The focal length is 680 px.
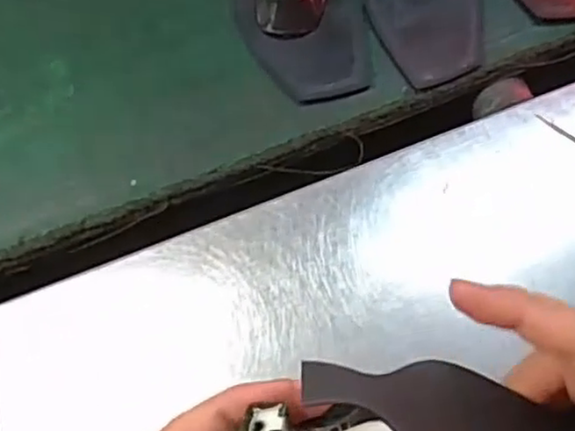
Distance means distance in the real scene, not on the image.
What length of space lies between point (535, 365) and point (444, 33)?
292 millimetres

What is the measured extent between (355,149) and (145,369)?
0.19m

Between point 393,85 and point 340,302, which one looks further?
point 393,85

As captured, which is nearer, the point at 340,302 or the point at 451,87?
the point at 340,302

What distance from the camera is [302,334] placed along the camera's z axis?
396mm

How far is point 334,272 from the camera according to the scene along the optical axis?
0.41m

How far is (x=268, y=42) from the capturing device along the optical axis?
0.48 metres

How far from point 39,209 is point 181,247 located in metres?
0.11

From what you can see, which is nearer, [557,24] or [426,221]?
[426,221]

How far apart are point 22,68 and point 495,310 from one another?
0.42 metres

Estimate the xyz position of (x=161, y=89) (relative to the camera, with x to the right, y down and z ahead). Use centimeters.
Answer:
(-8.5, -8.9, 48.9)

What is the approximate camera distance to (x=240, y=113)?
47.3 centimetres

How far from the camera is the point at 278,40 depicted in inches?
19.02

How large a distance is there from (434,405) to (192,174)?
8.58 inches

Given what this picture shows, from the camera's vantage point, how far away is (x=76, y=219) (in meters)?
0.47

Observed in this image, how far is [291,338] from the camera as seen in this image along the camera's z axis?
0.40 metres

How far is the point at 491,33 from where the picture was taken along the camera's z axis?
458 mm

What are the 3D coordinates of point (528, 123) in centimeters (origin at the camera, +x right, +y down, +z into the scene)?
(15.3, -5.9, 41.3)

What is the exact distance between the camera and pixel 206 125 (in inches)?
18.66

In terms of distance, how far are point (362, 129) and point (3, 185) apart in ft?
0.80

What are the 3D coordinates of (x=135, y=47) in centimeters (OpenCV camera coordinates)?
(-10.7, -12.2, 50.6)
